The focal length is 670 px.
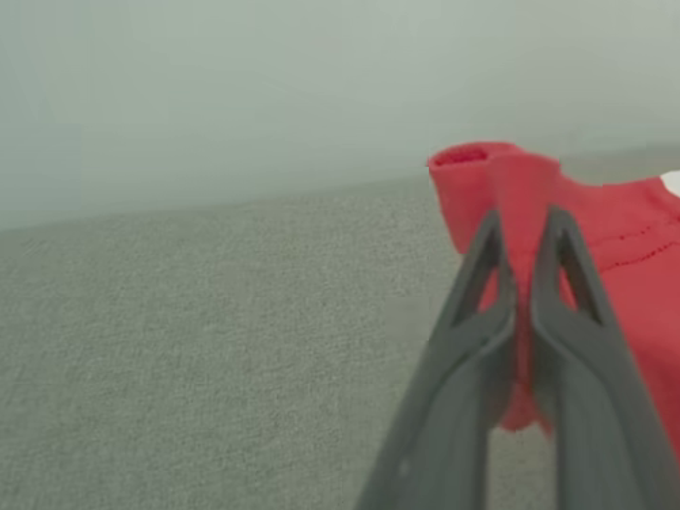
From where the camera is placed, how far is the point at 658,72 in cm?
49.4

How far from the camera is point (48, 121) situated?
50.1cm

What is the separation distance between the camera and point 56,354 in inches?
11.92

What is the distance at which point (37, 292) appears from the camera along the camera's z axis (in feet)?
1.12

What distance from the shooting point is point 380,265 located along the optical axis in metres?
0.32

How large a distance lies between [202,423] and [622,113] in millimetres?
416

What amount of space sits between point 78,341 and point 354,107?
267 millimetres

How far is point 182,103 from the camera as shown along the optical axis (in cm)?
49.6

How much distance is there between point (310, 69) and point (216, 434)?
30.1cm

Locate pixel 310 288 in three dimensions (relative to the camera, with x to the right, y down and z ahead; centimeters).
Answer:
(-1.2, 1.4, 31.0)

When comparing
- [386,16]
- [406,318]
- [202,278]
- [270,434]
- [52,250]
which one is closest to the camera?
[270,434]

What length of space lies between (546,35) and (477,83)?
6.5cm

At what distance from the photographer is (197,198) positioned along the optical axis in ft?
1.78

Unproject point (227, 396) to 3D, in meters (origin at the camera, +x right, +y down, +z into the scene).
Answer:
(-0.039, 0.050, 0.268)

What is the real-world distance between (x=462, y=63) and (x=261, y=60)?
5.65 inches

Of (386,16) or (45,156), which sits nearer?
(386,16)

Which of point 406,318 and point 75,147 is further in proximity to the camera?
point 75,147

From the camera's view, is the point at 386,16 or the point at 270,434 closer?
the point at 270,434

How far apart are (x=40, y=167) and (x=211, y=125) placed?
0.12 metres

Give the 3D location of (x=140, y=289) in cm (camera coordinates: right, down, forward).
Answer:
(-8.6, 1.3, 33.0)

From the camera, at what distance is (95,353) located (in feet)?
0.98

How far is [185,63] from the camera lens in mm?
479

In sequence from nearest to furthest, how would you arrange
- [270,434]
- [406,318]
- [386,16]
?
[270,434] < [406,318] < [386,16]
